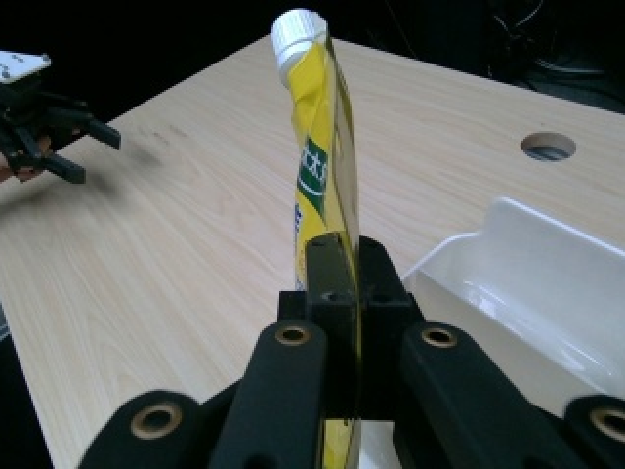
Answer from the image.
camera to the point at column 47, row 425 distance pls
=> 33.0 cm
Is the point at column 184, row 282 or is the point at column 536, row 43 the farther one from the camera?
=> the point at column 536, row 43
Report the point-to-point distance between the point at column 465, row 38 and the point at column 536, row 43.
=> 39.9 cm
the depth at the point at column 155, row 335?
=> 36.9 cm
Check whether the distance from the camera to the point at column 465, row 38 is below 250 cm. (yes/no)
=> yes
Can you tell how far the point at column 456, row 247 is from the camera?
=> 31.6 cm
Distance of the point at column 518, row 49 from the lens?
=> 159.9 cm
